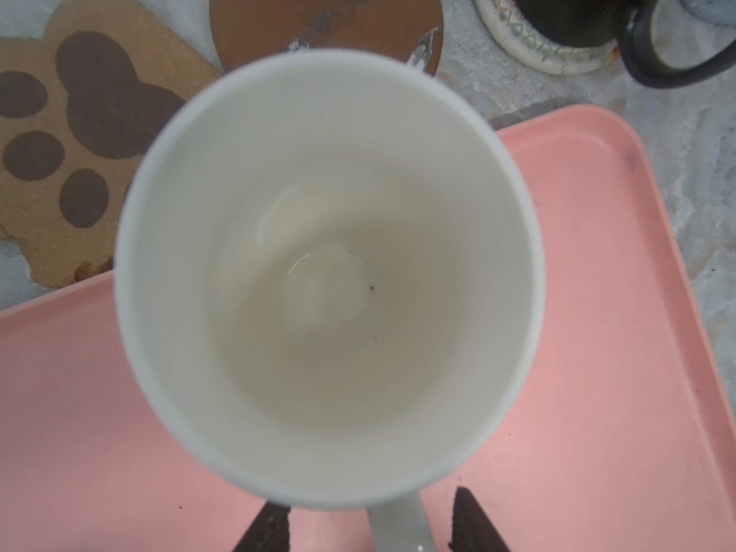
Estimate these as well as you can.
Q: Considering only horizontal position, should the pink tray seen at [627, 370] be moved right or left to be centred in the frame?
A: Left.
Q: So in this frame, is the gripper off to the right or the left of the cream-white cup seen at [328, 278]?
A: Right.
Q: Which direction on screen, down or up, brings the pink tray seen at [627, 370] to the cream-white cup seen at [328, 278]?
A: Up.
